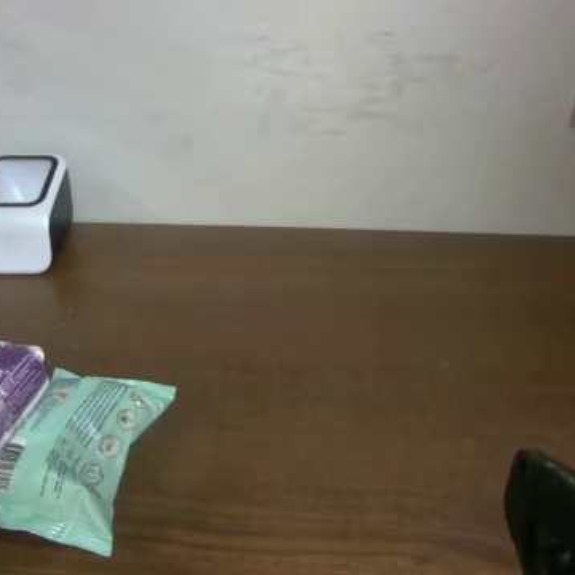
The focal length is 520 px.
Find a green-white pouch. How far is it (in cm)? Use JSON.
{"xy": [55, 473], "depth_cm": 25.6}
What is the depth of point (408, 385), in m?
0.38
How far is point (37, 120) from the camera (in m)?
0.58
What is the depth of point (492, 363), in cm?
40.2
